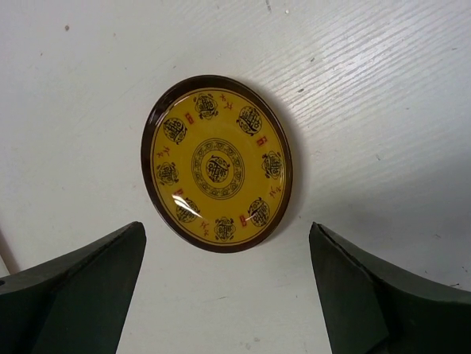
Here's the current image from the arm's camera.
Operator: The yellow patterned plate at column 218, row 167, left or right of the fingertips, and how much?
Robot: Left 0.014 m
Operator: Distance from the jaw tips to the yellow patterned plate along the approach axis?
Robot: About 0.111 m
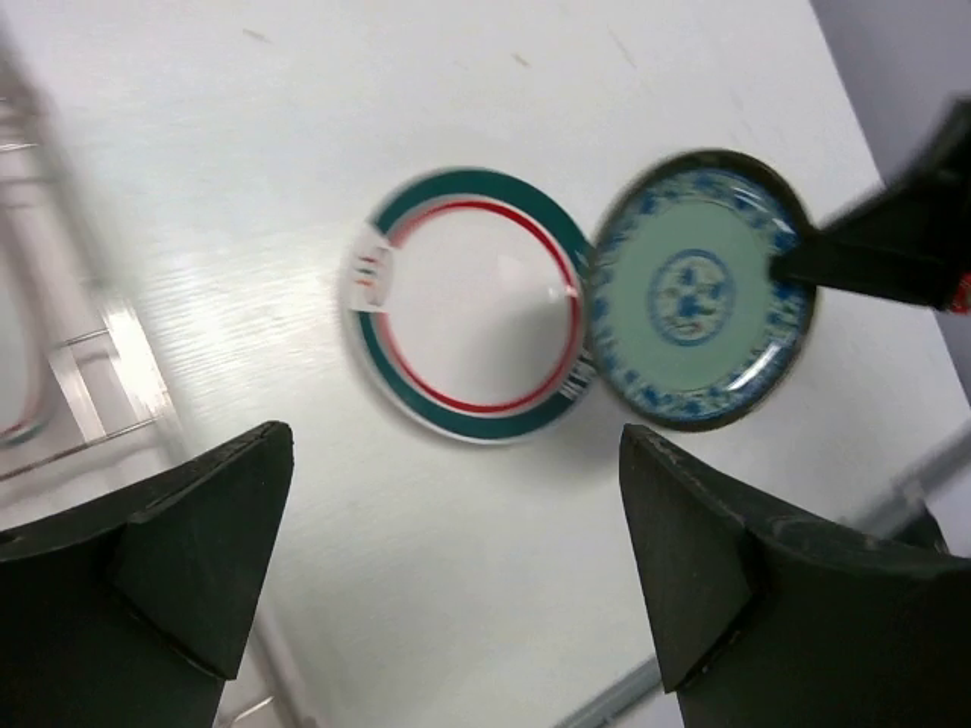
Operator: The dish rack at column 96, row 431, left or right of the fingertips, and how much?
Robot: Left 0.210 m
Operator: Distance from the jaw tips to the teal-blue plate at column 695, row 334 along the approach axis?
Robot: About 0.145 m
